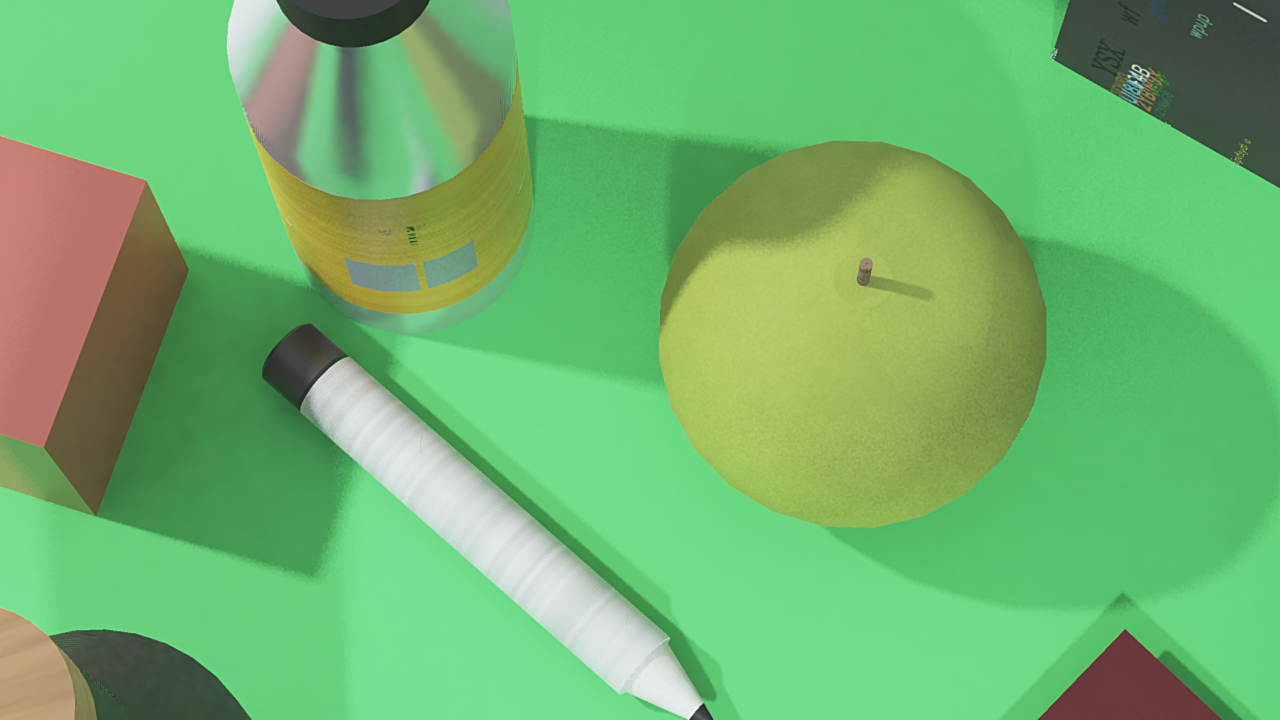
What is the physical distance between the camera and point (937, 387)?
59.7cm

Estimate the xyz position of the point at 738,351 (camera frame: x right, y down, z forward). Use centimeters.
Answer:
(1.9, -0.2, 60.1)

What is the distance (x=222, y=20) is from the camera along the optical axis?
27.23 inches

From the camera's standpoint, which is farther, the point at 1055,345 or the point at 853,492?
the point at 1055,345

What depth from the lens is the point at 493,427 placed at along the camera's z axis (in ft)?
2.18

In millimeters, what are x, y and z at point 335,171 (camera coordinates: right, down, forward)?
(-57, -35, 572)

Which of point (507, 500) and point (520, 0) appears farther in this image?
point (520, 0)

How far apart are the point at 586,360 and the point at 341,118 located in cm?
12.4

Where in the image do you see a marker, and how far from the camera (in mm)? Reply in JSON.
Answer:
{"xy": [480, 521], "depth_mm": 642}

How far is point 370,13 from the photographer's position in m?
0.53

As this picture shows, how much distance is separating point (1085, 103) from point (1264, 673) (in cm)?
13.3

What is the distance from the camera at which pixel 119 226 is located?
616 millimetres

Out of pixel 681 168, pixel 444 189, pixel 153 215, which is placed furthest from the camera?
pixel 681 168

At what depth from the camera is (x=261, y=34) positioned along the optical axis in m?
0.56

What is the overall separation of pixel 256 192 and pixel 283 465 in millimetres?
63

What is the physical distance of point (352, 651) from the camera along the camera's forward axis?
65.1 centimetres

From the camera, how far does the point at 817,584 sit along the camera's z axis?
65.4 cm

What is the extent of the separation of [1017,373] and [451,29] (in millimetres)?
136
